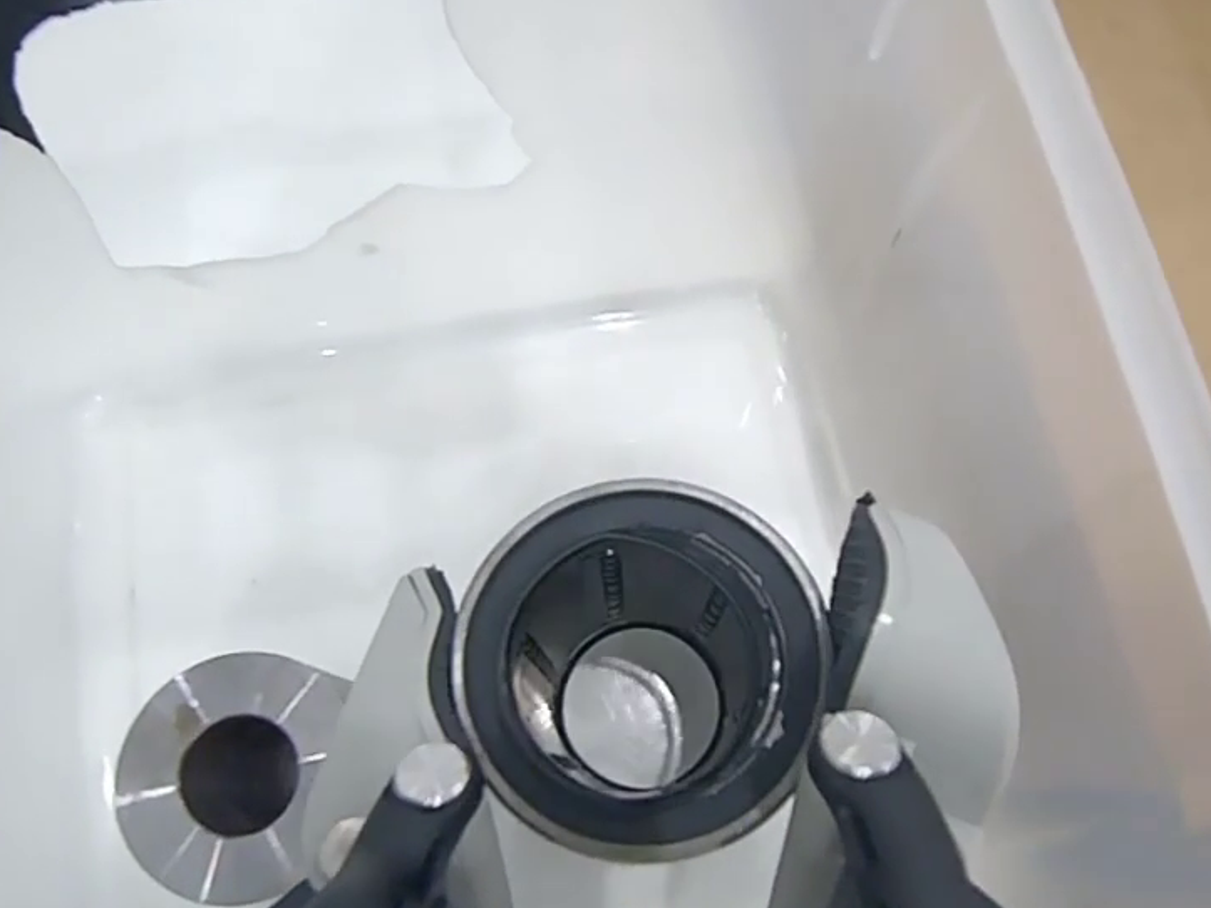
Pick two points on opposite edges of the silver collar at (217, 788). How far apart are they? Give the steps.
Real span ~ 3.7 cm
Edges: (190, 900), (251, 652)
Apparent span = sqrt((251 - 190)**2 + (900 - 652)**2) = 255 px
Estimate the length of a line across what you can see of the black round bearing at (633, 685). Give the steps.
Real span ~ 4.9 cm
Edges: (579, 850), (699, 489)
Apparent span = sqrt((699 - 579)**2 + (850 - 489)**2) = 380 px
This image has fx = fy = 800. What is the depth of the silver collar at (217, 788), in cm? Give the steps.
Depth = focal length * real span / apparent span = 800 * 3.7 / 255 = 11.6 cm
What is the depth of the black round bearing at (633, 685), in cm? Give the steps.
Depth = focal length * real span / apparent span = 800 * 4.9 / 380 = 10.3 cm
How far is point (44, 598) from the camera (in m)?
0.175
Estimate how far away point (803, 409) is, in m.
0.196
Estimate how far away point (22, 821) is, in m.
0.163
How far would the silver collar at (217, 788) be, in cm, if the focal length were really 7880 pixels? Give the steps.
Depth = focal length * real span / apparent span = 7880 * 3.7 / 255 = 114.3 cm
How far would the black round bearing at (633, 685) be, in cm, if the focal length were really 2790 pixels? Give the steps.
Depth = focal length * real span / apparent span = 2790 * 4.9 / 380 = 36.0 cm
